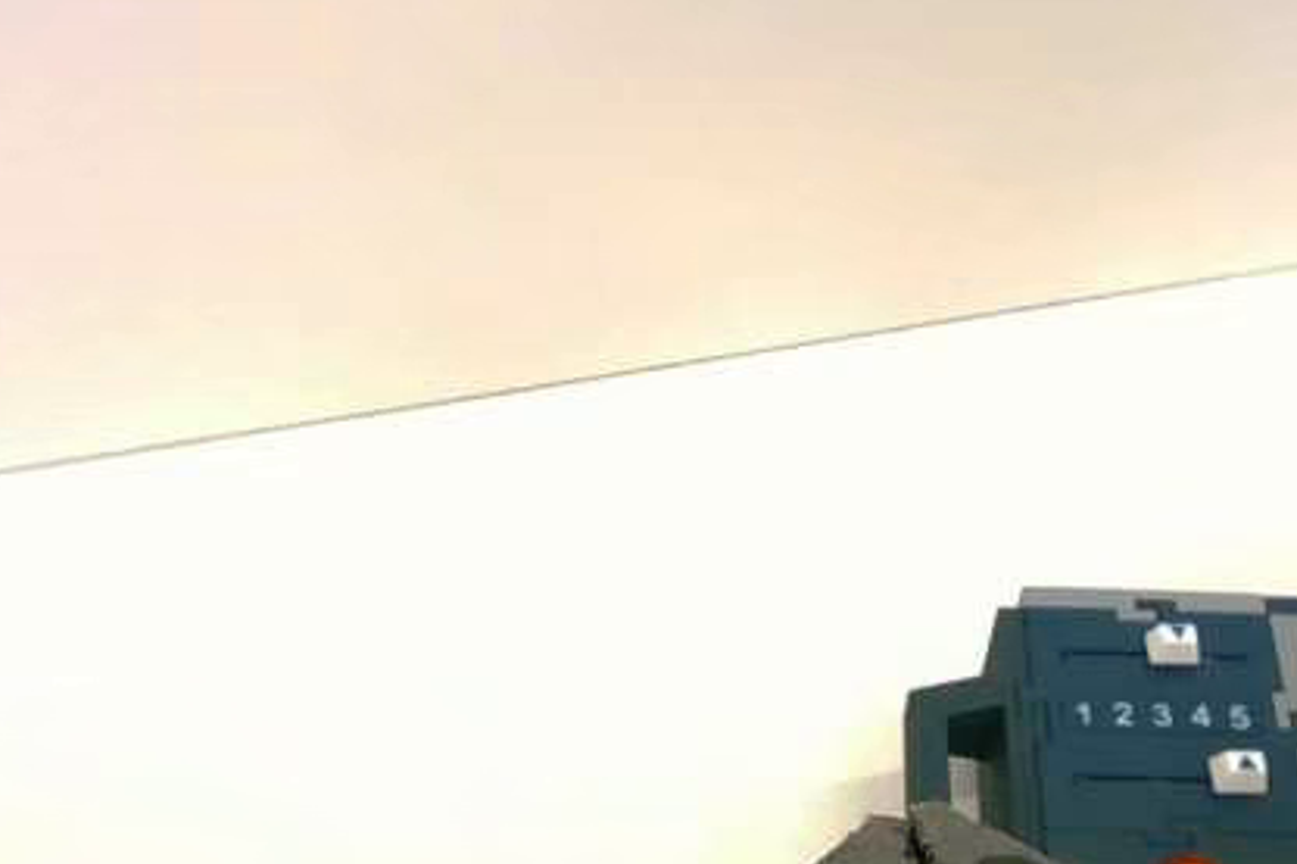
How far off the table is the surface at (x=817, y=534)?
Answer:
0.0 inches
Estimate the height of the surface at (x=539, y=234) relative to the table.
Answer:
3.8 inches
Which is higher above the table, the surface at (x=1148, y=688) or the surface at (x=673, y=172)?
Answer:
The surface at (x=673, y=172)
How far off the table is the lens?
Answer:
20.5 inches
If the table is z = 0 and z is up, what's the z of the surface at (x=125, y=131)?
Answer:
7.0 inches
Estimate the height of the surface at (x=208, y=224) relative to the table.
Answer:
5.0 inches
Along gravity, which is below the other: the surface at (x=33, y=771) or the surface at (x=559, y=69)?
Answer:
The surface at (x=33, y=771)
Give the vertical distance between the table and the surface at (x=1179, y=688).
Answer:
3.4 inches
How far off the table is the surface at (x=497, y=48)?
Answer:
7.6 inches
